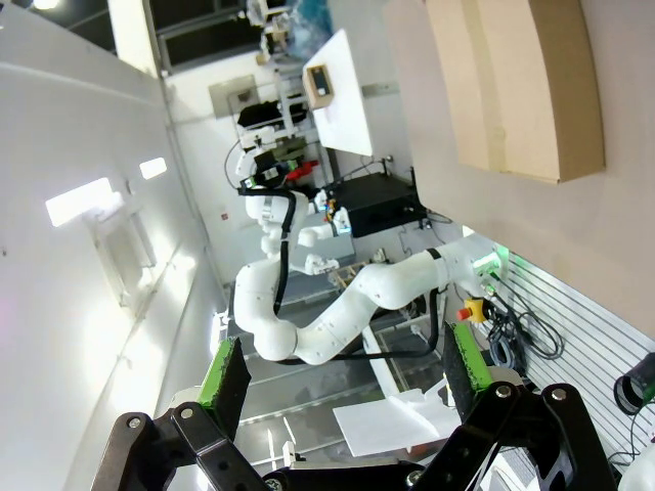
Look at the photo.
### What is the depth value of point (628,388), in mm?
476 mm, roughly.

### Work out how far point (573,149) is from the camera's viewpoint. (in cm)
37.2 cm or so.

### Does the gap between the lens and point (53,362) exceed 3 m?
No

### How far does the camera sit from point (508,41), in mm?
374 mm.

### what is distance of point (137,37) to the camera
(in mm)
Its depth is about 5048 mm.

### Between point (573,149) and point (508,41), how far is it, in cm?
15.7 cm or so.

